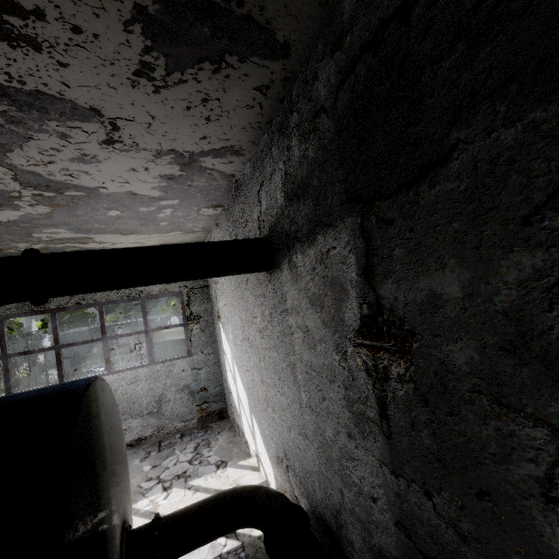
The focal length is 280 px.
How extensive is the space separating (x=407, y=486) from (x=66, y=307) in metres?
10.6

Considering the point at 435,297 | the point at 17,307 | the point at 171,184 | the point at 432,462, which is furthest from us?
the point at 17,307

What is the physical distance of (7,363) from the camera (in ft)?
27.9

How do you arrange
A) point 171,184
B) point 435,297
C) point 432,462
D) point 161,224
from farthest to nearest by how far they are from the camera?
point 161,224
point 171,184
point 432,462
point 435,297

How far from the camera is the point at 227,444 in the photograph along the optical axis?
883cm

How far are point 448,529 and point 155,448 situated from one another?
968 cm

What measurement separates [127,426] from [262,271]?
28.0 feet

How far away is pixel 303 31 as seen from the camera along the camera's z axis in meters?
2.67

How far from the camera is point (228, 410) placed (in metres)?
10.6

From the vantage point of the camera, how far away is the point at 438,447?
2121 mm

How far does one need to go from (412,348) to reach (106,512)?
418 cm

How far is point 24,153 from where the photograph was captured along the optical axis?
12.6ft

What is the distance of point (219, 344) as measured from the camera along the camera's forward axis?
34.4 feet

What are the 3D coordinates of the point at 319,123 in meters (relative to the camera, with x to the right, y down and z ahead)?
(0.42, -1.66, 2.98)

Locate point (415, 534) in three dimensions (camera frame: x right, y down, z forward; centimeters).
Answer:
(119, 223, 245)

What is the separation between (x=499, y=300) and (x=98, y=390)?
4651 mm

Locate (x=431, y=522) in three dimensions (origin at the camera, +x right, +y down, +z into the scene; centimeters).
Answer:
(124, 197, 227)

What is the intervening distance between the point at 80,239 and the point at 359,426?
892 cm

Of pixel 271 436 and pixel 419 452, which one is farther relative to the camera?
pixel 271 436

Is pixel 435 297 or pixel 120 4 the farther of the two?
pixel 120 4

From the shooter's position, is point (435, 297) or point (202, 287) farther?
point (202, 287)

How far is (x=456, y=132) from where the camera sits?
171 cm

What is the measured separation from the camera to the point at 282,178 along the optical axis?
3.94 metres
